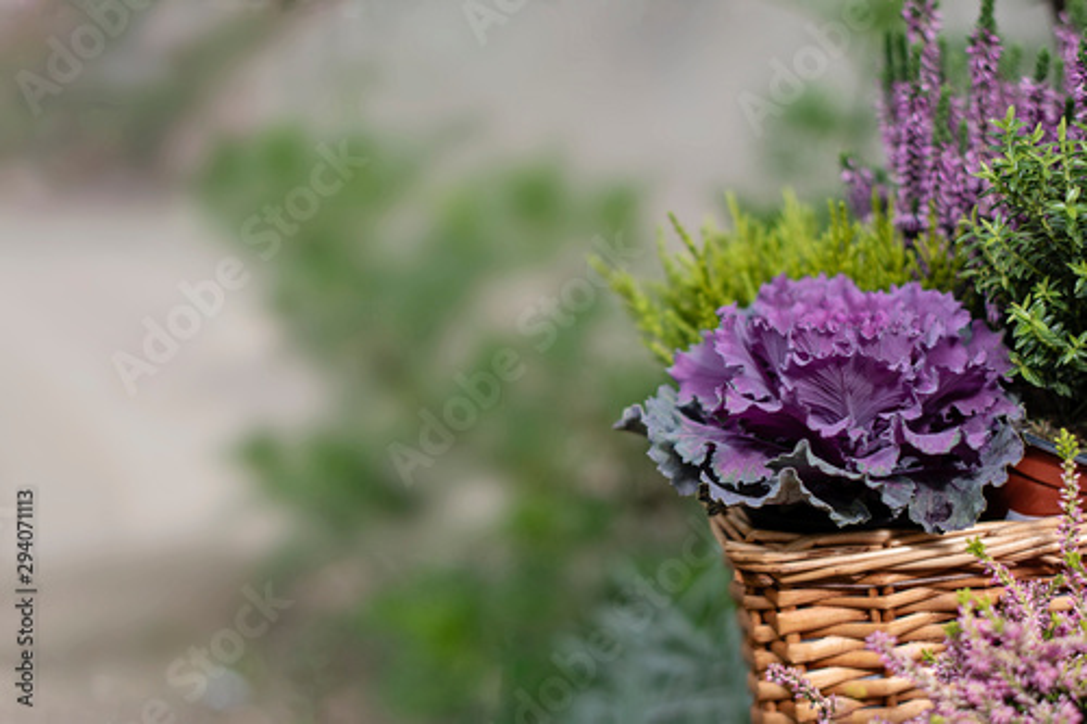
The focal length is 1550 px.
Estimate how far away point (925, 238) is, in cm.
94.3
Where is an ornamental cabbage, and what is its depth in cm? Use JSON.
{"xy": [840, 407], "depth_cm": 83.8}
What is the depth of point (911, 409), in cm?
82.9
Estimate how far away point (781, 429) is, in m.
0.849
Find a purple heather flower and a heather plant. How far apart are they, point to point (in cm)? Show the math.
Purple heather flower: at (983, 85), depth: about 92.5 cm
Heather plant: at (764, 264), depth: about 100.8 cm
Offset in the image plane: about 15.6 cm
Depth offset = 100.8 - 92.5 = 8.3 cm
Total distance = sqrt(offset in the image plane^2 + depth offset^2) = sqrt(15.6^2 + 8.3^2) = 17.7 cm
